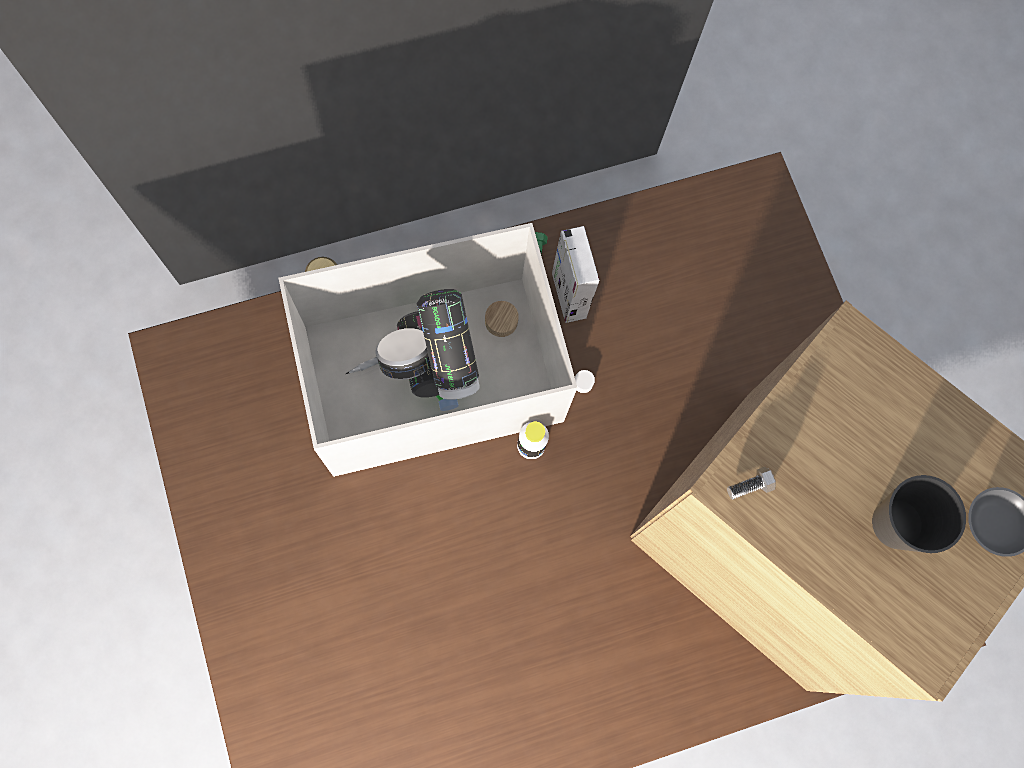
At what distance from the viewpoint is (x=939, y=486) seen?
1.152 metres

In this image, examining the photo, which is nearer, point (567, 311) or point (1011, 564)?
point (1011, 564)

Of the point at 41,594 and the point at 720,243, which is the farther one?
the point at 41,594

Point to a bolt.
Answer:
(754, 483)

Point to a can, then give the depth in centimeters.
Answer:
[403, 354], 153.1 centimeters

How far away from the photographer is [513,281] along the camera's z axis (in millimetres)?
1760

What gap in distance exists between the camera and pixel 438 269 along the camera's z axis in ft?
5.332

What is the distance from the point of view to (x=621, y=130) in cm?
237.3

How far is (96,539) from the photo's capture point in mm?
2266

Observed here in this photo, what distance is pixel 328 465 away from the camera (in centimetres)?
157.8

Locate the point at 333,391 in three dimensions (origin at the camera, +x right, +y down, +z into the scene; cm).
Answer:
(-29.0, 1.2, 169.8)

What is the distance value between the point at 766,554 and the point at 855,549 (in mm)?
104

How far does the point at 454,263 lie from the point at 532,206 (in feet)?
3.067

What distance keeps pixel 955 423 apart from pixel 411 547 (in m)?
0.819

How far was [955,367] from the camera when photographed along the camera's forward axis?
244.9cm

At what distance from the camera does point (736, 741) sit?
2.212 m

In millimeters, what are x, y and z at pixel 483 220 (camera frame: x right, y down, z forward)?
(-68, -390, 2496)

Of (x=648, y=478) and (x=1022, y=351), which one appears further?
(x=1022, y=351)

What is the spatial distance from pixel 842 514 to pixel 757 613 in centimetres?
28.5
